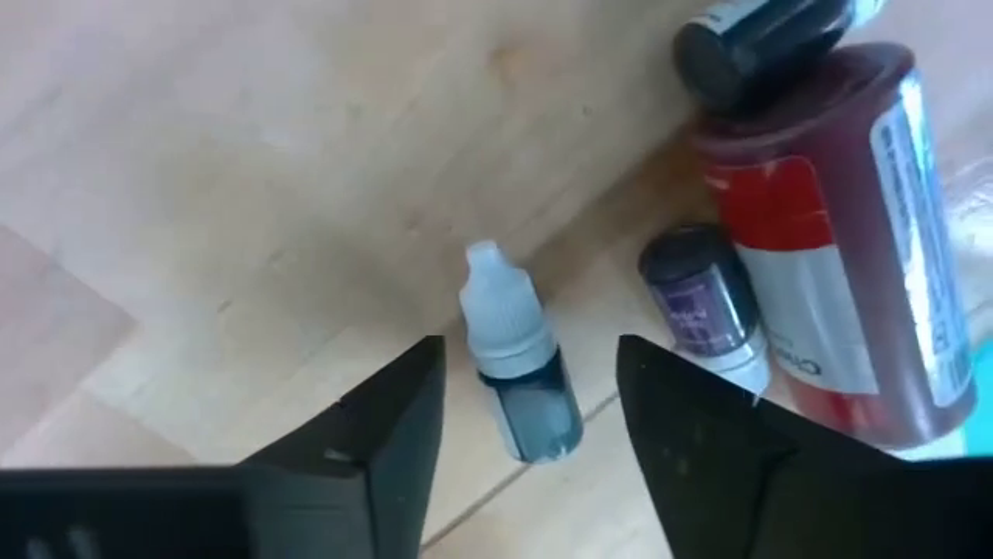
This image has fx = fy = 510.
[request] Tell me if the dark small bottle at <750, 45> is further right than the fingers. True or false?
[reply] True.
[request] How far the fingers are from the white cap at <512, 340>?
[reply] Distance is 1.3 cm.
